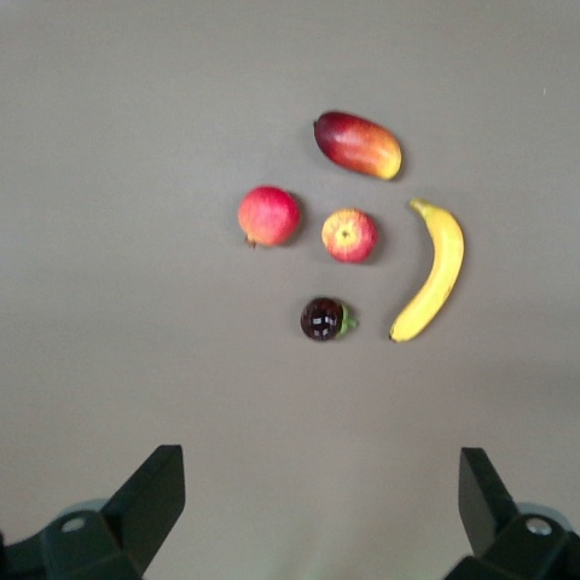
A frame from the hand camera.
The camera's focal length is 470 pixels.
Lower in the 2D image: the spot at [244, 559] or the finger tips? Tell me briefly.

The spot at [244, 559] is lower in the 2D image.

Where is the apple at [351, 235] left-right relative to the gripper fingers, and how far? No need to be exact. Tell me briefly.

About 1 cm to the right.

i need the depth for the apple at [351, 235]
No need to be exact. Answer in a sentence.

The camera is 59 cm from the apple at [351, 235].

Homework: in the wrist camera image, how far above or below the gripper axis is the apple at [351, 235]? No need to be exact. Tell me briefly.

Target offset 10 cm up.

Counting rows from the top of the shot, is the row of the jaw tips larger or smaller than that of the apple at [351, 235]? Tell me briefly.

The row number is larger for the jaw tips.

